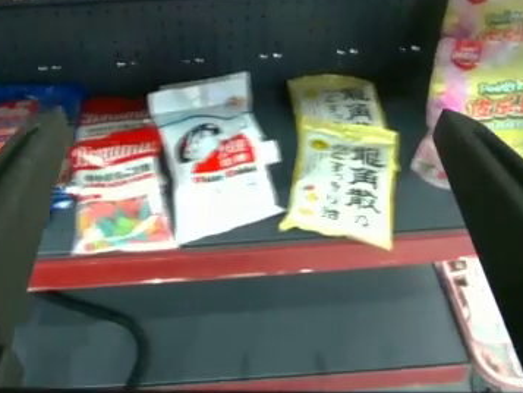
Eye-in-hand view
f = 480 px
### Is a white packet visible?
Yep.

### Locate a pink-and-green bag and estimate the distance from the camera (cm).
(500, 68), 56 centimeters

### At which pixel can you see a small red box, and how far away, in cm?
Small red box not found.

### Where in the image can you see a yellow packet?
(340, 156)

